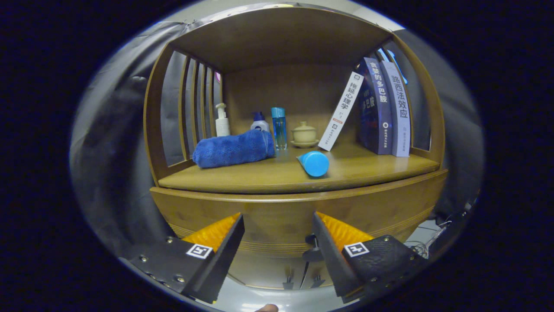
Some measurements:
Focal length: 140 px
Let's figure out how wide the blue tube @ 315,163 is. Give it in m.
0.032 m

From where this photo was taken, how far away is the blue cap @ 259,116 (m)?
0.432 m

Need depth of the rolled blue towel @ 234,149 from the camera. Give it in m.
0.258 m

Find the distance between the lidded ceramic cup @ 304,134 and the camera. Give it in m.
0.380 m

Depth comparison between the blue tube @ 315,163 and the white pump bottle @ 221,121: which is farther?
the white pump bottle

